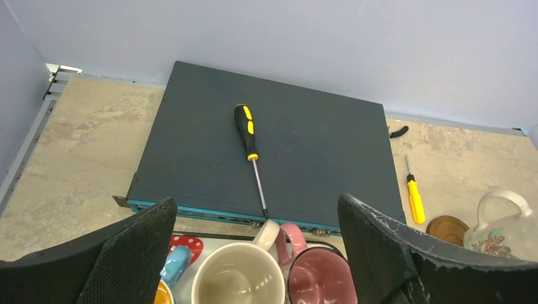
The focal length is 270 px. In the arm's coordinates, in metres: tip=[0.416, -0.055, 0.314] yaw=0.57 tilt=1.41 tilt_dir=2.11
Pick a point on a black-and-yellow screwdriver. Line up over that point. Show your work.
Black-and-yellow screwdriver: pixel (242, 113)
Where the gripper would land: (221, 279)
Offset right in the image ≈ 0.004 m
Offset up in the image ≈ 0.251 m
Image right, in the arm's axes = (cos(yaw), sin(yaw)) = (cos(0.57), sin(0.57)) = (0.842, 0.540)
Image up, in the arm's axes = (-sin(yaw), cos(yaw)) = (-0.540, 0.842)
Move = offset right · image right + offset up · image up = 0.004 · (0.842, 0.540) + 0.251 · (-0.540, 0.842) = (-0.132, 0.214) m
New position = tip + move = (0.416, -0.055) + (-0.132, 0.214) = (0.284, 0.159) m
Distance to move = √((-0.132)² + 0.214²) = 0.251 m
Lined up before moving (within 0.02 m)? 0.251 ≥ 0.02, so no
